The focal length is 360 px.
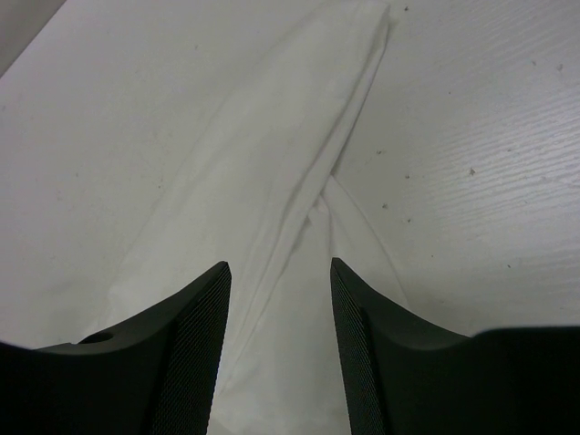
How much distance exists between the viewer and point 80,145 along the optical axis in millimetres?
365

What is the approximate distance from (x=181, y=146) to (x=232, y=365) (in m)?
0.168

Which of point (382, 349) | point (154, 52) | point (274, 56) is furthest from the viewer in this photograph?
point (154, 52)

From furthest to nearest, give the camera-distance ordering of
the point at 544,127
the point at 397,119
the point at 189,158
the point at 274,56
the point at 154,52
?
the point at 154,52 → the point at 189,158 → the point at 274,56 → the point at 397,119 → the point at 544,127

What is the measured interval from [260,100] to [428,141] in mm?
115

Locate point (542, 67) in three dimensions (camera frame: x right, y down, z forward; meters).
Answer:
(0.112, -0.066, 0.157)

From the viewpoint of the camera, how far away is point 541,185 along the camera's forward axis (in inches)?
6.11

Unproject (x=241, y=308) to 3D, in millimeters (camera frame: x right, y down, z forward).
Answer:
(-33, 62, 243)

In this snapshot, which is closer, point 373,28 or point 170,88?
point 373,28

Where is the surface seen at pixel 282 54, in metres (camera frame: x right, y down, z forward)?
(-0.005, -0.106, 0.234)

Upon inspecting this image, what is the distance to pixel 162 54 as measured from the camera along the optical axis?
0.300 meters

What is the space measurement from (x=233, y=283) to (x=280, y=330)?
4.7cm

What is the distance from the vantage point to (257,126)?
242 millimetres

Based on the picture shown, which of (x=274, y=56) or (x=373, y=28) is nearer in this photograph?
(x=373, y=28)

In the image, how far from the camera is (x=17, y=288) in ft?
1.417

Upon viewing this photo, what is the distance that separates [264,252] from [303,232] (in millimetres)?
32

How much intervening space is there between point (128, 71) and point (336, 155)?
231mm

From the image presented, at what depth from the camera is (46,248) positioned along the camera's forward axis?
0.397m

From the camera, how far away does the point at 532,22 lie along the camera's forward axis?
16.0cm

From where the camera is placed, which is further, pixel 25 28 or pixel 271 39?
pixel 25 28

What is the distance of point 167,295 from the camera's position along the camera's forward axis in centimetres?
28.4

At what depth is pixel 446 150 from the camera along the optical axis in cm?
17.7

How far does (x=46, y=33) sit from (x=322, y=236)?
0.432 metres
